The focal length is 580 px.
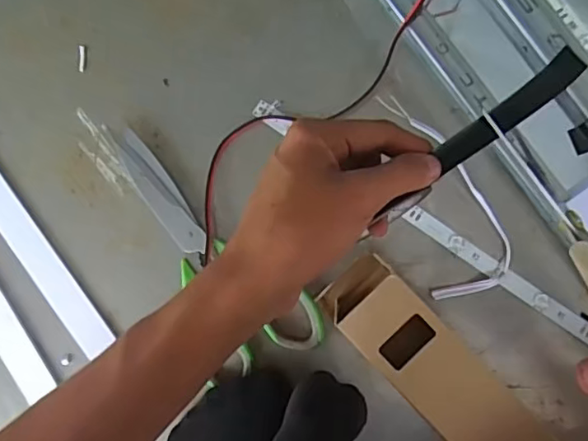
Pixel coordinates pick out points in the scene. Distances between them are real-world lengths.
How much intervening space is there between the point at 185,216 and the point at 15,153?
0.149m

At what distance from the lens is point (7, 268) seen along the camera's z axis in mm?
457

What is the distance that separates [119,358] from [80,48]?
0.305 metres

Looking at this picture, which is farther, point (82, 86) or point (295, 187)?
point (82, 86)

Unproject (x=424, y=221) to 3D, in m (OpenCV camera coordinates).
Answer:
(0.100, 0.001, 0.443)

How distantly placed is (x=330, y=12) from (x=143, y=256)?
0.240 m

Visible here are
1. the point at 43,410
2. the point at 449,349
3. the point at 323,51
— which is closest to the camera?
the point at 43,410

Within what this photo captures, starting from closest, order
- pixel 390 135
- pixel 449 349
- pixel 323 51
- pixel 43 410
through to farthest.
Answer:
pixel 43 410
pixel 390 135
pixel 449 349
pixel 323 51

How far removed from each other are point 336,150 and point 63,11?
29.7cm

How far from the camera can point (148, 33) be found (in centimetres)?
46.6

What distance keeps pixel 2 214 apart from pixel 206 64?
0.198 m

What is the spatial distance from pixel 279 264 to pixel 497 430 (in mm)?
249

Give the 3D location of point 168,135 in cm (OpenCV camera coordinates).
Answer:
(-9.8, -6.6, 45.5)

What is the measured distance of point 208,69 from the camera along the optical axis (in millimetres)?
461

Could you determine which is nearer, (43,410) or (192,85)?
(43,410)

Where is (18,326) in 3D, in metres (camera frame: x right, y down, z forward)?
(-0.215, 0.082, 0.454)

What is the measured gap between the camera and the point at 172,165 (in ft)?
1.482

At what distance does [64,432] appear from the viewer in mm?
242

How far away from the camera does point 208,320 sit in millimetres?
257

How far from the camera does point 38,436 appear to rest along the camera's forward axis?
245 mm

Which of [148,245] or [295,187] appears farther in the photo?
[148,245]

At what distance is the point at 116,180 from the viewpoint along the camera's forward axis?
46.1cm

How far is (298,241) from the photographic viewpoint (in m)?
0.264
